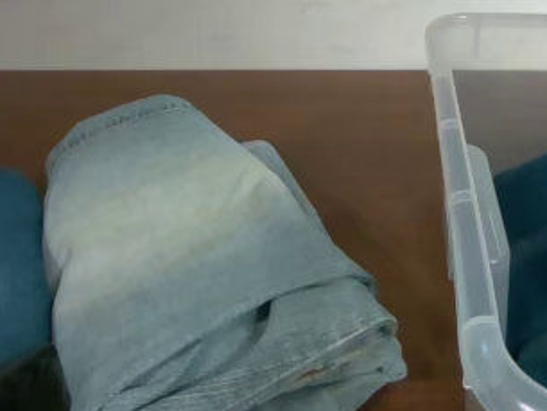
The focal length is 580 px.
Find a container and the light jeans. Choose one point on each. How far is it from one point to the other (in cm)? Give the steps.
Container: at (533, 72), depth: about 35.6 cm
Light jeans: at (226, 327), depth: about 26.0 cm
Difference in the image plane: about 21.1 cm
Depth difference = 35.6 - 26.0 = 9.6 cm
Straight-line distance = sqrt(difference in the image plane^2 + depth difference^2) = sqrt(21.1^2 + 9.6^2) = 23.2 cm
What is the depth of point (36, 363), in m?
0.087
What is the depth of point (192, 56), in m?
0.624
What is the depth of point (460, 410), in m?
0.279
